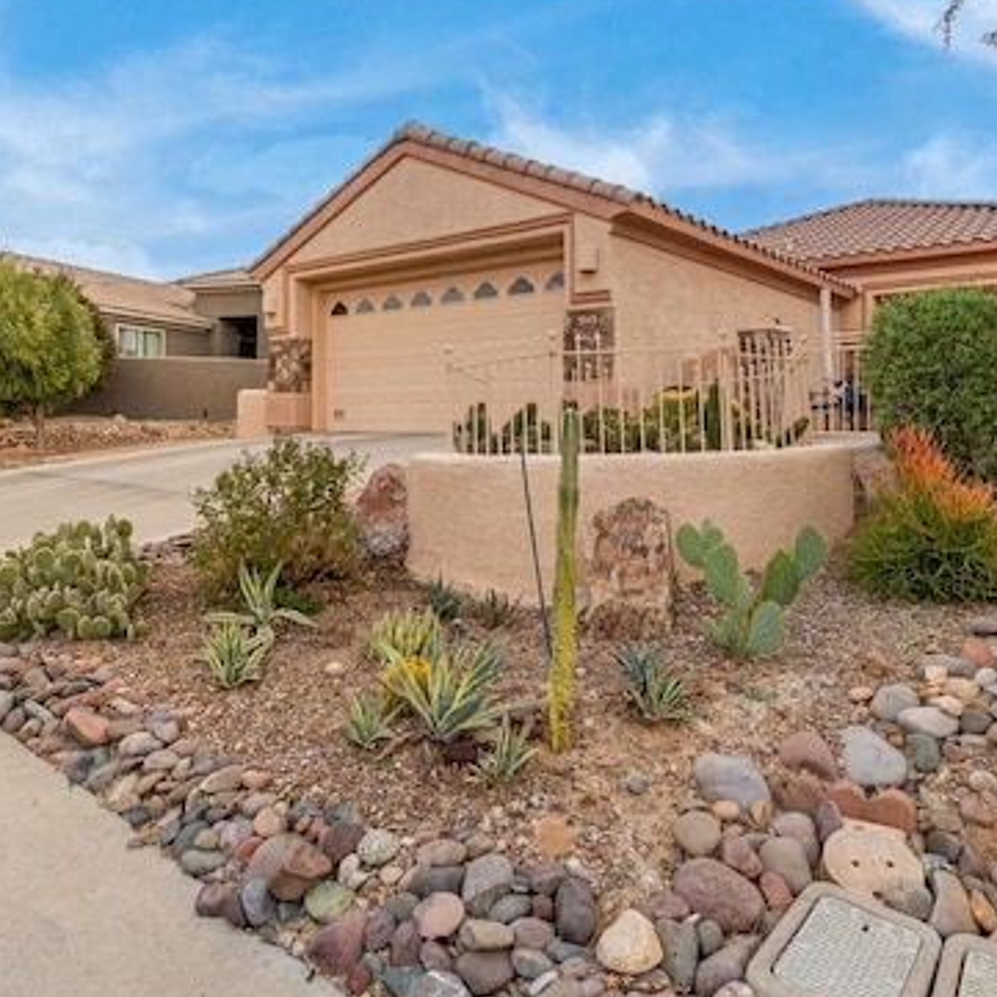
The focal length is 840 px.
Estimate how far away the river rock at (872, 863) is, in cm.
294.5
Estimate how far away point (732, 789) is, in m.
3.248
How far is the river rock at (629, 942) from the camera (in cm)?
258.3
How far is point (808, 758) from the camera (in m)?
3.420
